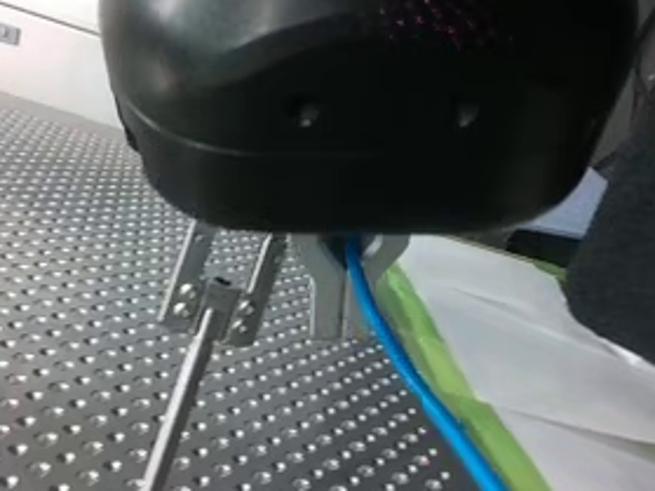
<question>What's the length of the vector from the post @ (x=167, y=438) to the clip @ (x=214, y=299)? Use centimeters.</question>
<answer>It comes to 5.8cm.</answer>
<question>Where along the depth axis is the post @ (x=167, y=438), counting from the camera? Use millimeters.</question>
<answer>Roughly 244mm from the viewpoint.</answer>
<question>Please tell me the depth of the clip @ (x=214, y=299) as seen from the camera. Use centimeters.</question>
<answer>Looks like 22.4cm.</answer>
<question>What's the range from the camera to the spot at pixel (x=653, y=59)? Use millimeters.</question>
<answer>It's 1230mm away.</answer>
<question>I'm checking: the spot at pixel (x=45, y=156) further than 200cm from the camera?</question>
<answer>No.</answer>
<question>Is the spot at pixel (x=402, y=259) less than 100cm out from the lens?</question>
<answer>Yes.</answer>
